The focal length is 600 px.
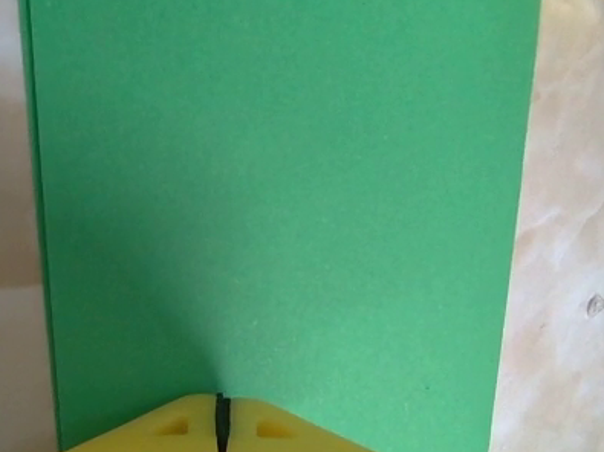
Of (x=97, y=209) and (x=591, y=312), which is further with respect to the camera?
(x=591, y=312)

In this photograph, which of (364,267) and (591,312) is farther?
(591,312)

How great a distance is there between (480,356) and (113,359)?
0.289 ft

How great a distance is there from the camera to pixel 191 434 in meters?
0.078

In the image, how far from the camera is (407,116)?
10.6 cm

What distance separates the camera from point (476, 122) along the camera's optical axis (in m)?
0.118

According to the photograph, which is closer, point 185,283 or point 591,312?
point 185,283

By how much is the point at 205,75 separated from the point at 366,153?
0.033m

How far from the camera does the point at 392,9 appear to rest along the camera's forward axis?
0.097 m

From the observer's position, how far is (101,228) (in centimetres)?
7.5

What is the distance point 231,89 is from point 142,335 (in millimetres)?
37

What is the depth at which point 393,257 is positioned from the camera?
11.3 centimetres

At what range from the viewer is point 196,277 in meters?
0.086

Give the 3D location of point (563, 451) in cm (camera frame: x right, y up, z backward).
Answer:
(7.2, -6.2, -17.9)

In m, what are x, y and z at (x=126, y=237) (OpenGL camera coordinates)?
(-0.023, -0.002, -0.078)

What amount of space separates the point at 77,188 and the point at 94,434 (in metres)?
0.036

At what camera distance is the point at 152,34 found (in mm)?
73

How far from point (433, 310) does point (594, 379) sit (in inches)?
3.21

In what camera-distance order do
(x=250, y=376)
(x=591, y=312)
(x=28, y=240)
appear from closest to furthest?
1. (x=28, y=240)
2. (x=250, y=376)
3. (x=591, y=312)

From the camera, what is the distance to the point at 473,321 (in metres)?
0.134

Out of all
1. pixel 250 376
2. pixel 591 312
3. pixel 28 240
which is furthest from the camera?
pixel 591 312

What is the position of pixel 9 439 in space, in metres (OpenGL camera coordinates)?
(-0.038, -0.028, -0.074)

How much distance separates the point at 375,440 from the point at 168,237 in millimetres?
67
